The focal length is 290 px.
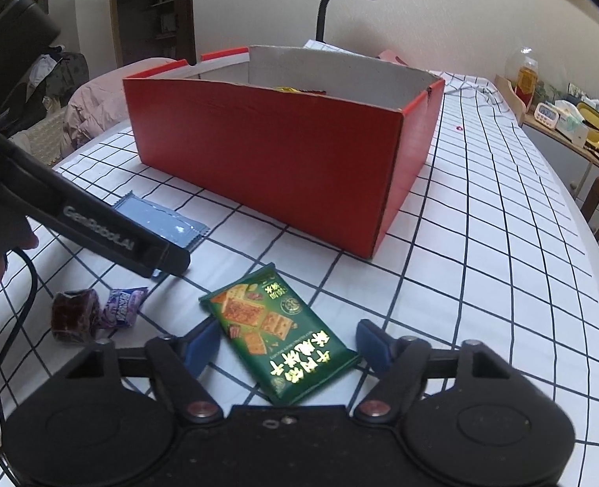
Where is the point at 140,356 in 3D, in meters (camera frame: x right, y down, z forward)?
(-0.051, 0.036, 0.079)

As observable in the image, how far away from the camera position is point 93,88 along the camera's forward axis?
0.792m

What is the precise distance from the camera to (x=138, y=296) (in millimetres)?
167

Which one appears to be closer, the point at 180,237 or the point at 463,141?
the point at 180,237

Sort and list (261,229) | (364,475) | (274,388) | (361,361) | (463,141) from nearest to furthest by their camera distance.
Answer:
1. (364,475)
2. (274,388)
3. (361,361)
4. (261,229)
5. (463,141)

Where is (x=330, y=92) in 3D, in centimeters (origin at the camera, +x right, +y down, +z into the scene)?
(4.1, -19.7, 34.6)

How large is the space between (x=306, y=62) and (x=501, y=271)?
1.098 feet

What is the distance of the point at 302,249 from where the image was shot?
8.32 inches

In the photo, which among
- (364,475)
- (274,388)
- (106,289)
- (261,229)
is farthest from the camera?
(261,229)

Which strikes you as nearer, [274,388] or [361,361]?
[274,388]

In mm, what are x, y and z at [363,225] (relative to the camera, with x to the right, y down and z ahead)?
(42, -12, 187)

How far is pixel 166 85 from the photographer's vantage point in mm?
195

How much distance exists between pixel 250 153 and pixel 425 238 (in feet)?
0.502

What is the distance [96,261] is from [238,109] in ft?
0.523

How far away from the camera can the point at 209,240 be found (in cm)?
21.4

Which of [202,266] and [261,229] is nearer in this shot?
[202,266]

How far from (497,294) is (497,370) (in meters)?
0.151

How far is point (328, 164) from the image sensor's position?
170mm

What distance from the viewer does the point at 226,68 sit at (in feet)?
1.125

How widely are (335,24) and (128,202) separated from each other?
1.065 metres

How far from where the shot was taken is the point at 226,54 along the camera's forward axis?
33.1 cm

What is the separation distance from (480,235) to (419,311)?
0.120 m

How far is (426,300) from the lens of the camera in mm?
182
